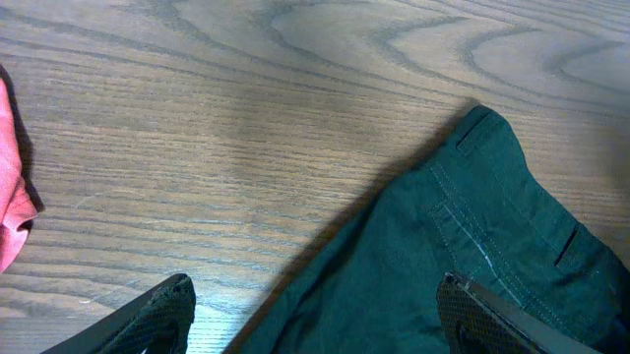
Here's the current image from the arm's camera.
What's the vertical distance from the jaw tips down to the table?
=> 17.2 cm
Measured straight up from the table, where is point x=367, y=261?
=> 1.8 cm
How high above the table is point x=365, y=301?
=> 1.6 cm
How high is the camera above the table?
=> 26.9 cm
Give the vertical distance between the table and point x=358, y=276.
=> 1.9 cm
